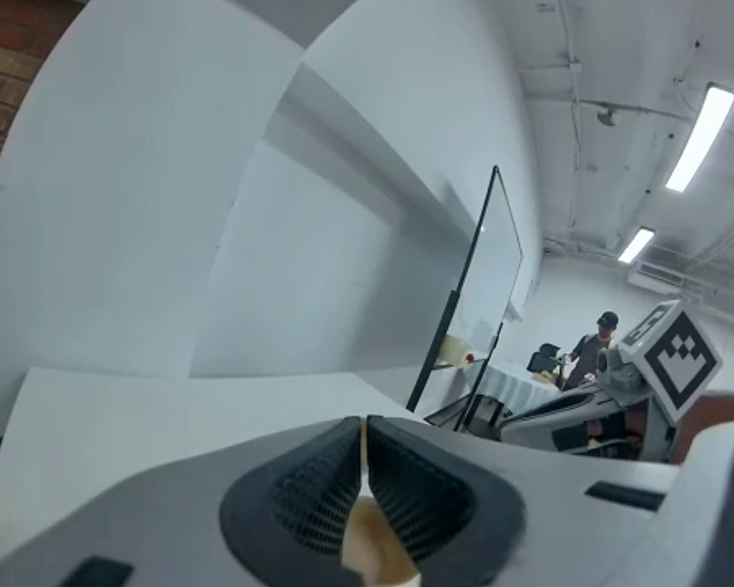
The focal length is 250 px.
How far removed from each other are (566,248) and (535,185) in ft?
7.621

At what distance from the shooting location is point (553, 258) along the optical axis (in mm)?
4245

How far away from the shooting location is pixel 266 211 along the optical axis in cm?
60.3

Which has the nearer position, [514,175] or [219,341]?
[219,341]

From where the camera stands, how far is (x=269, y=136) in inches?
21.42

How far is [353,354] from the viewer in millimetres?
1027

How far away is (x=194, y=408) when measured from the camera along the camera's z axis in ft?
1.099

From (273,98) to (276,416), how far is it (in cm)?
60.2

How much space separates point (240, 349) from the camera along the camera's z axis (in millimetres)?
653

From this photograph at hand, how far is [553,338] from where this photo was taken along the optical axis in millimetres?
3915

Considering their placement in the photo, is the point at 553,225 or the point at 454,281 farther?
the point at 553,225

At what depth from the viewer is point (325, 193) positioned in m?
0.716

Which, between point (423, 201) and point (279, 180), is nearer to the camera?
point (279, 180)

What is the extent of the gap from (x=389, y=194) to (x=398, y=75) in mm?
416

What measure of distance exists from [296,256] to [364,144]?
15.95 inches

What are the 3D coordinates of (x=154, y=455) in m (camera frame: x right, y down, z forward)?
(-0.266, 0.203, 0.213)

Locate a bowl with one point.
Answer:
(382, 548)

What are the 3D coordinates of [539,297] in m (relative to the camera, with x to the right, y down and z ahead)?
(3.331, 0.061, 4.233)
